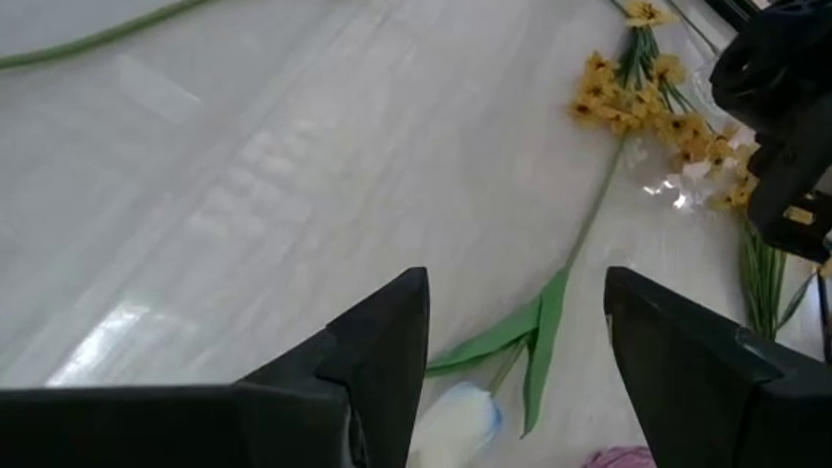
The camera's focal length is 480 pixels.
**Question:** What left-right and up-down translation of the end effector aligns it with the stem @ (144, 21), leaving depth alone? Report lengths in meters. No need to be exact.
**Answer:** 0.18 meters left, 0.06 meters up

**Question:** Distance of the stem @ (144, 21) from the lens? Report lengths in meters. No need to be exact.
**Answer:** Around 0.24 meters

